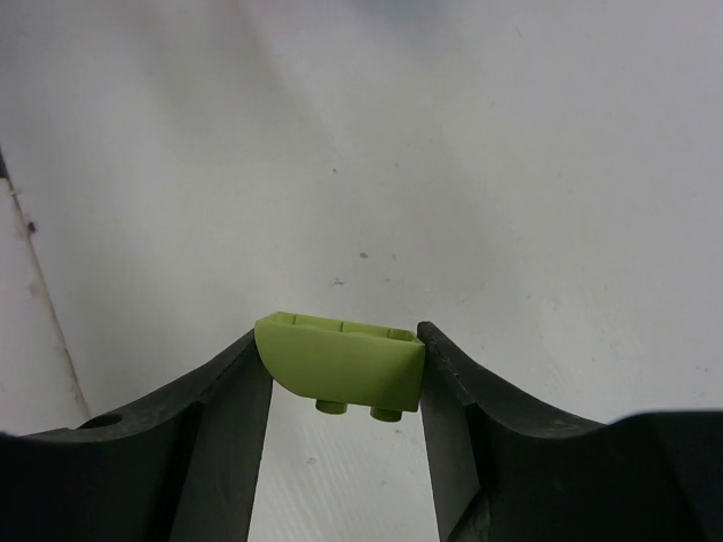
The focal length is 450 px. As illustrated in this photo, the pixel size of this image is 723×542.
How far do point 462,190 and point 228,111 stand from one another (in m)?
0.190

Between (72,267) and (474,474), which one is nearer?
(474,474)

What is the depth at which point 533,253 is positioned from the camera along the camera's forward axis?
34.4cm

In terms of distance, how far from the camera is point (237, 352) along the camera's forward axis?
0.380 feet

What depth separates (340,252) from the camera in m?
0.328

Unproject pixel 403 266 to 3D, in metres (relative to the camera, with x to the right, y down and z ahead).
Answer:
(0.031, -0.003, 0.331)

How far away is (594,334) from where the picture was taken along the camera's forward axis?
13.09 inches

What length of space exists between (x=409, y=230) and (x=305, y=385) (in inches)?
8.98

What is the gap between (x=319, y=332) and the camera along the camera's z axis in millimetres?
123

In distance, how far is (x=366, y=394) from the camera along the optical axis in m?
0.125

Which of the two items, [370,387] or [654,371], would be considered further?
[654,371]

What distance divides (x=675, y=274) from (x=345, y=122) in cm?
28.6

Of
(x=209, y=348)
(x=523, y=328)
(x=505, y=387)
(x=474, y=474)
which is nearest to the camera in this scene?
(x=474, y=474)

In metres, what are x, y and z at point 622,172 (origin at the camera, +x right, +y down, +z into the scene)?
(0.216, -0.081, 0.371)

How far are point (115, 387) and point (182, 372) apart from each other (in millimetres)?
43

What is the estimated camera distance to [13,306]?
0.294m

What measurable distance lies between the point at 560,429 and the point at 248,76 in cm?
36.3

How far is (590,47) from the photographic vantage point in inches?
15.83

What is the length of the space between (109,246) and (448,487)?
11.82 inches

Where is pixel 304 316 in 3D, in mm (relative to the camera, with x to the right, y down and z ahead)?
(-17, 14, 134)

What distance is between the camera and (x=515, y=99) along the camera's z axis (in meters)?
0.379

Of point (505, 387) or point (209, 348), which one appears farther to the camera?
point (209, 348)

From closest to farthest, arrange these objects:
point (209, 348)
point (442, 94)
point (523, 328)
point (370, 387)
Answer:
point (370, 387), point (209, 348), point (523, 328), point (442, 94)
